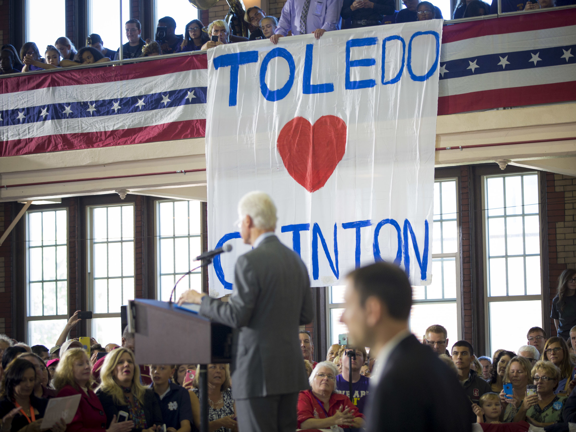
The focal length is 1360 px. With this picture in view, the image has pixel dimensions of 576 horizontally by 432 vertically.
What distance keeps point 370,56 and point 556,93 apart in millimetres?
1831

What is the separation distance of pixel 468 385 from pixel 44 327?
1209 centimetres

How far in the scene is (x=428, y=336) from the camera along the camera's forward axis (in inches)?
486

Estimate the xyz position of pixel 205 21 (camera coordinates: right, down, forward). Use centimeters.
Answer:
(-124, -292, 2043)

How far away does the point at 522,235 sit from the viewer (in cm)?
1787

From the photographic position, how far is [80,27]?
22.2 m

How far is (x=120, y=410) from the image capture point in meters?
9.12

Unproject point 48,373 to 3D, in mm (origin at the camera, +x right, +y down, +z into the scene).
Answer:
(-1959, 1288, 11131)

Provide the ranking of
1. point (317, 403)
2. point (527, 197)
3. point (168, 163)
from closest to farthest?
point (317, 403) < point (168, 163) < point (527, 197)

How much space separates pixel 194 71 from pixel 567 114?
160 inches

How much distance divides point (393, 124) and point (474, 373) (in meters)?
2.49

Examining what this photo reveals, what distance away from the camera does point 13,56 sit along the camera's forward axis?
1732 centimetres

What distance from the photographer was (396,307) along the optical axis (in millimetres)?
3434

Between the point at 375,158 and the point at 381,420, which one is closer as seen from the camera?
the point at 381,420

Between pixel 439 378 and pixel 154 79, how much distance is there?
11.4 meters

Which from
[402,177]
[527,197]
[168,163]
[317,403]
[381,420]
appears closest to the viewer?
[381,420]

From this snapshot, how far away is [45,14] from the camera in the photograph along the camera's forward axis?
22.6 metres

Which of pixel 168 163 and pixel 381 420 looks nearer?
pixel 381 420

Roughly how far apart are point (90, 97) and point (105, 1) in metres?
7.84

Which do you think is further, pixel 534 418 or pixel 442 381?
pixel 534 418

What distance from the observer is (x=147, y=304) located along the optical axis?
5.81m

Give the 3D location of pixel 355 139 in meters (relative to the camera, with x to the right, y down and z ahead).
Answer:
(0.63, -0.71, 12.59)

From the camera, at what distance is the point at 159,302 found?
19.5 feet
